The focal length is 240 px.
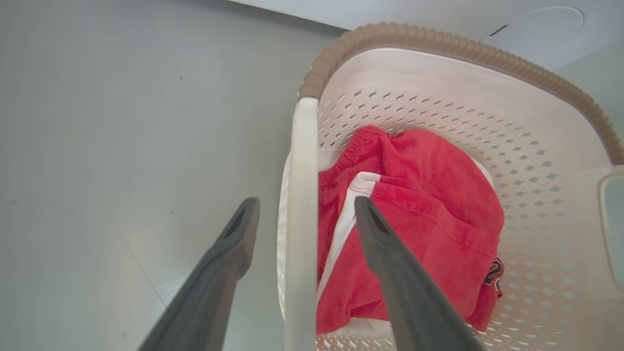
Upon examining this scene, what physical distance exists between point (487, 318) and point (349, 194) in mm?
178

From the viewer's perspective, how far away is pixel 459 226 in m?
0.190

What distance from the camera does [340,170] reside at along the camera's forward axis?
0.214 m

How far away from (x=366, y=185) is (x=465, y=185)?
108mm

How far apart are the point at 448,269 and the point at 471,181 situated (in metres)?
0.087

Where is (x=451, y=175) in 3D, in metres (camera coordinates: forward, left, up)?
(0.222, -0.133, -0.007)

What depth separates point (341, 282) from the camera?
0.592 feet

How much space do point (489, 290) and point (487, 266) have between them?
37 mm

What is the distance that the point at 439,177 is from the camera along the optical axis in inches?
8.69

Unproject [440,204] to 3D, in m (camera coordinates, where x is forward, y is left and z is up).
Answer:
(0.185, -0.103, -0.028)

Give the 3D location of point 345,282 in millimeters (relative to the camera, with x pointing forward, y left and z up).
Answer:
(180, -27, -87)

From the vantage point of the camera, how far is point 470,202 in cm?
21.8

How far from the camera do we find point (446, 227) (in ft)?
0.610

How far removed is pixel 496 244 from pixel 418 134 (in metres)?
0.113

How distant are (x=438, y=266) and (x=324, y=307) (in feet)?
0.315

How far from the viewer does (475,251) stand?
19.2 cm

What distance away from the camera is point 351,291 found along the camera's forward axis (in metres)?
0.180

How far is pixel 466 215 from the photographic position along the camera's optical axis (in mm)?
216
